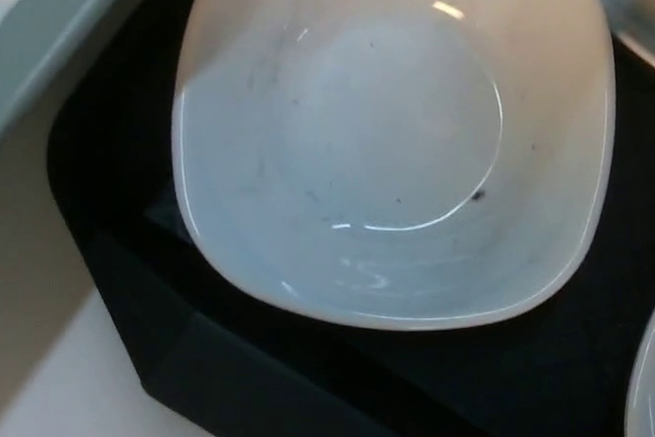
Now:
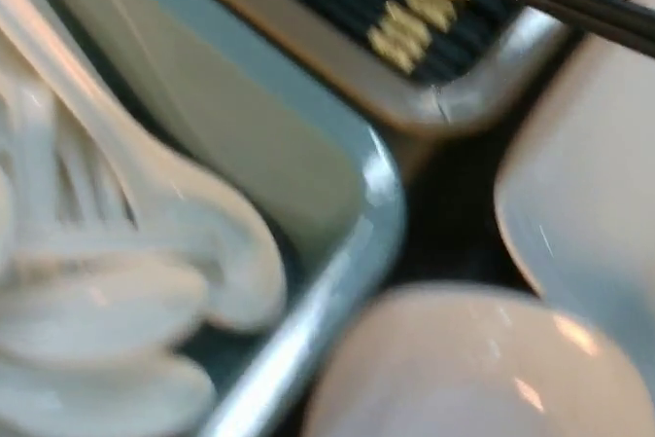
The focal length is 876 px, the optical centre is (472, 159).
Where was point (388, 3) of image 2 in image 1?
out of view
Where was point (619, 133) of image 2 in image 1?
out of view
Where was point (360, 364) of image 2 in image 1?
out of view
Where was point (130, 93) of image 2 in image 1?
out of view
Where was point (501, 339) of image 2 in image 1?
out of view
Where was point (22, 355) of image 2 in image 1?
out of view
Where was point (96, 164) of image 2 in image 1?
out of view
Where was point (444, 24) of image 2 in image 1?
out of view
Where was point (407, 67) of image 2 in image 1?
out of view
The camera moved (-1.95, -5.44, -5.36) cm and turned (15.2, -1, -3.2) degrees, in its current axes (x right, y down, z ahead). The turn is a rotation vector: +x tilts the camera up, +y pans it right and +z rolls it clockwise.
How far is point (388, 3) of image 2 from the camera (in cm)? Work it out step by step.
Match in image 1: out of view, so can't triangulate
Estimated depth: about 37.9 cm
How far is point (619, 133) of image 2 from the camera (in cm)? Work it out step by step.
Match in image 1: out of view, so can't triangulate
Estimated depth: about 37.7 cm
